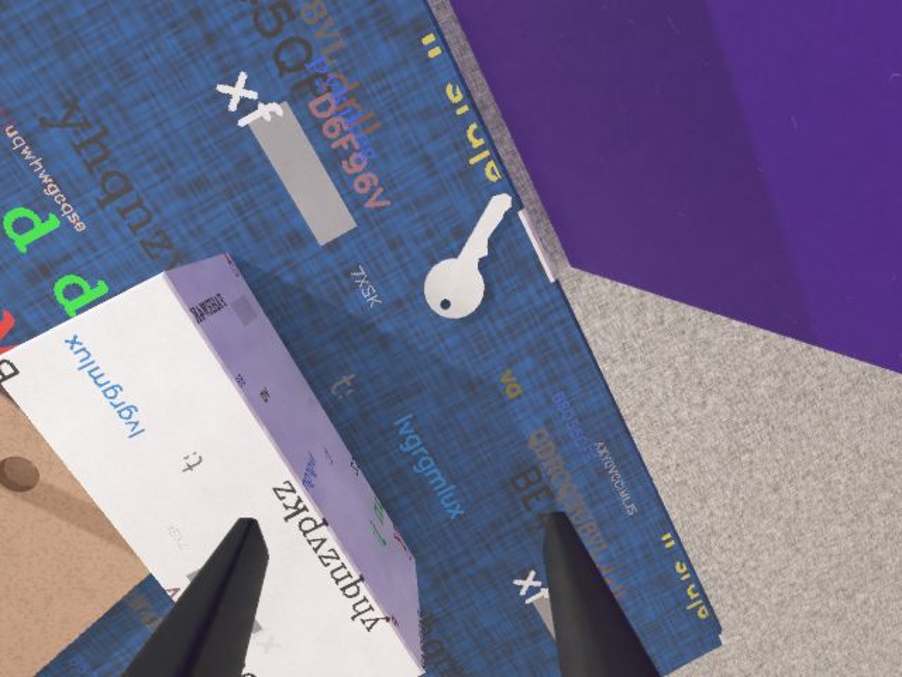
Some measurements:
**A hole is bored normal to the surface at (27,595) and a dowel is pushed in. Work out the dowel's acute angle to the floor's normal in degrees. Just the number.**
0

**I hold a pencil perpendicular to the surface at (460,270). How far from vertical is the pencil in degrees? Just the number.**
0

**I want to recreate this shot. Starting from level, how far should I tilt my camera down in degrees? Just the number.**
74

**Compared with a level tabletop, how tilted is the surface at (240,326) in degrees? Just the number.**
90

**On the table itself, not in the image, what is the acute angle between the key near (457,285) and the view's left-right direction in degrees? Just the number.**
69

